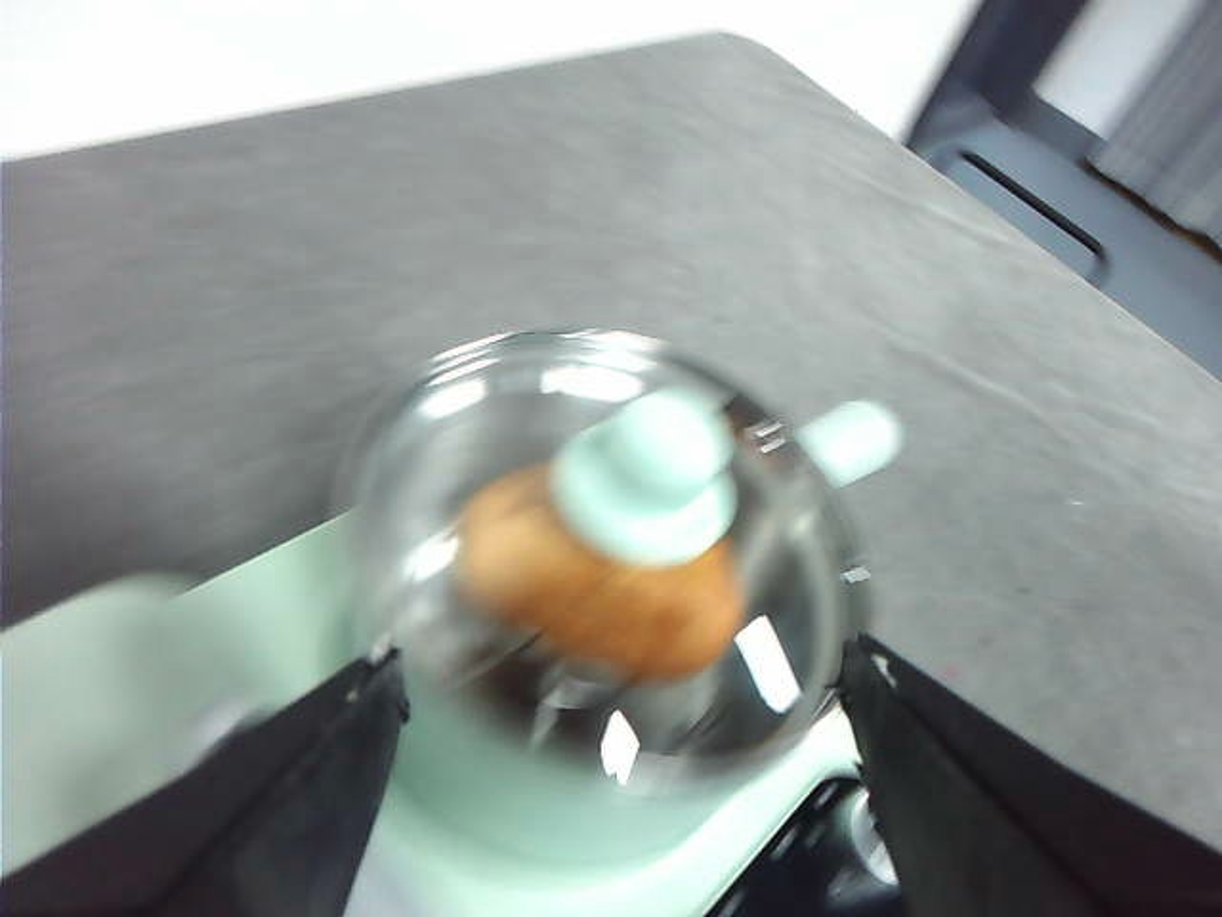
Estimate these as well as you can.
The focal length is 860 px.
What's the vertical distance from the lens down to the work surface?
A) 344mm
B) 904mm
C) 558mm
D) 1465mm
A
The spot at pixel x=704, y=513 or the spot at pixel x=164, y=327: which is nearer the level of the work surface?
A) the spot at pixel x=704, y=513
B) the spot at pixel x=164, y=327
B
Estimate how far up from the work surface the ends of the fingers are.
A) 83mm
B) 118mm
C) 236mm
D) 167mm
C
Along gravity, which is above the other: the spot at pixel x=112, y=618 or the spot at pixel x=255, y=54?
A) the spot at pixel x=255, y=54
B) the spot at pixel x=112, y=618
B
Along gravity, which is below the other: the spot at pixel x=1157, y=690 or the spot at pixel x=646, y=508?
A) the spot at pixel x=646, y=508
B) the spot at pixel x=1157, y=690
B
